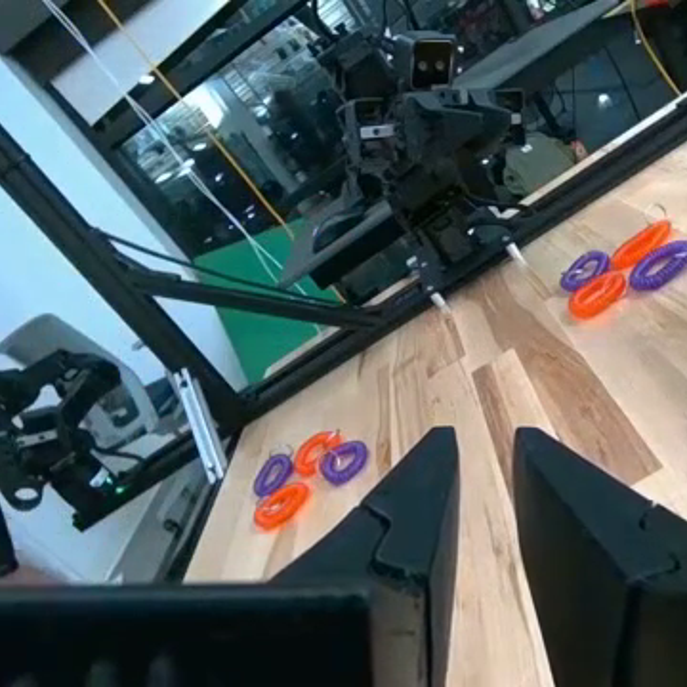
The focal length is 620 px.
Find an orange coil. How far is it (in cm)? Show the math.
Pixel: (603, 289)
Edges: (571, 313), (625, 277)
Size in pixels = sqrt((625 - 571)**2 + (313 - 277)**2) = 65 px
Actual size ~ 5.4 cm
Depth = focal length * actual size / size in pixels = 620 * 5.4 / 65 = 51.5 cm
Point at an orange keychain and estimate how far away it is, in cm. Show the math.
Pixel: (281, 504)
Edges: (256, 523), (308, 488)
Size in pixels = sqrt((308 - 256)**2 + (523 - 488)**2) = 63 px
Actual size ~ 5.8 cm
Depth = focal length * actual size / size in pixels = 620 * 5.8 / 63 = 57.1 cm
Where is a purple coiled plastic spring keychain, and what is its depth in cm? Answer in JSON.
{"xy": [666, 260], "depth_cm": 50.7}
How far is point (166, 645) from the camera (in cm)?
3.5
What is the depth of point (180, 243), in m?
3.461
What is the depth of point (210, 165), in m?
3.324
